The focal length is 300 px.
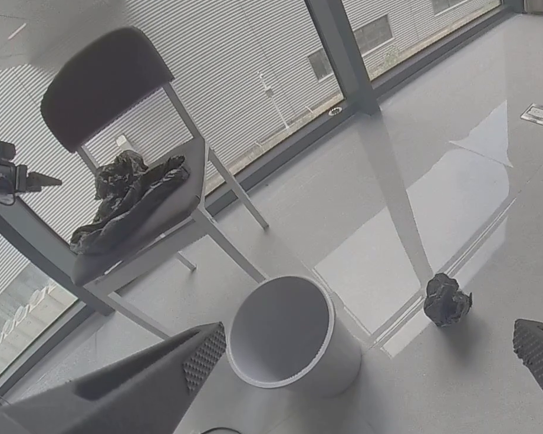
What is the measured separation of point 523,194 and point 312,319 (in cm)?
68.1

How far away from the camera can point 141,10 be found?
988 mm

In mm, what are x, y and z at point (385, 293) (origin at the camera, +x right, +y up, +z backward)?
(285, -204, -748)

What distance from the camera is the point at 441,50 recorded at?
4.464ft

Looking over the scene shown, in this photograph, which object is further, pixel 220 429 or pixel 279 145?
pixel 279 145

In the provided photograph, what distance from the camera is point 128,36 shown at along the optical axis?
72.4cm

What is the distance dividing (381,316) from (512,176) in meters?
0.58

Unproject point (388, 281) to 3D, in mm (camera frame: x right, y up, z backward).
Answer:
(300, -177, -764)

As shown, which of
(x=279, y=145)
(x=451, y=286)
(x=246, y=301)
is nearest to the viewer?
(x=451, y=286)

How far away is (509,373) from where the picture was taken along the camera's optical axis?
466mm

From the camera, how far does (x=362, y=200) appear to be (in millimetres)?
1006

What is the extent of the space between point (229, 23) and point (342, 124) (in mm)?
682

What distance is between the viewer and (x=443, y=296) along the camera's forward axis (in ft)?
1.71

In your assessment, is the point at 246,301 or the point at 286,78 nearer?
the point at 246,301

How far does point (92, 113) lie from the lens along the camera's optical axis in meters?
0.81

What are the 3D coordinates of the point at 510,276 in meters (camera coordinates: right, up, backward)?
(0.550, -0.162, -0.575)

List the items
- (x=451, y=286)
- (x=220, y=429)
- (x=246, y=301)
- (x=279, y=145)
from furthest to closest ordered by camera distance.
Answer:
(x=279, y=145) > (x=220, y=429) > (x=246, y=301) > (x=451, y=286)

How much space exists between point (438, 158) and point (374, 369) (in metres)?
0.72

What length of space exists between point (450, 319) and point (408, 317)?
151mm

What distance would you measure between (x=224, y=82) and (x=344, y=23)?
1.804ft

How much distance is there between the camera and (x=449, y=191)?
0.83 metres

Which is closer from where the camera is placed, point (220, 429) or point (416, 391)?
point (416, 391)

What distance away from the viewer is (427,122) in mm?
1092
